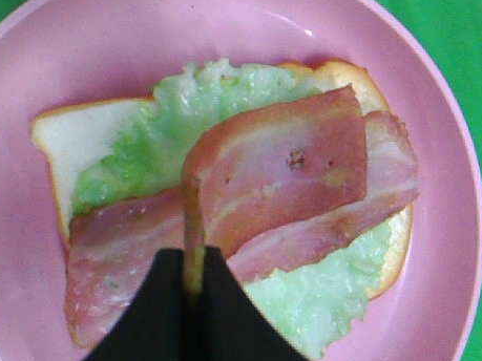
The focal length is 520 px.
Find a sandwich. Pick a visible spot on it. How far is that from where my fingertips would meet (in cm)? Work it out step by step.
Where the fingertips would meet: pixel (184, 285), depth ≈ 12.1 cm
Sandwich: pixel (320, 248), depth ≈ 18.8 cm
Forward = object depth − fingertip depth = 18.8 − 12.1 = 6.7 cm
Right of the fingertips ≈ 4.9 cm
Down from the fingertips ≈ 0.4 cm
Distance = √(forward² + right² + down²) = √(6.7² + 4.9² + 0.4²) = 8.3 cm
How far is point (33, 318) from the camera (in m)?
0.19
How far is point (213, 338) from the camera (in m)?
0.08
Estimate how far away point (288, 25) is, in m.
0.20
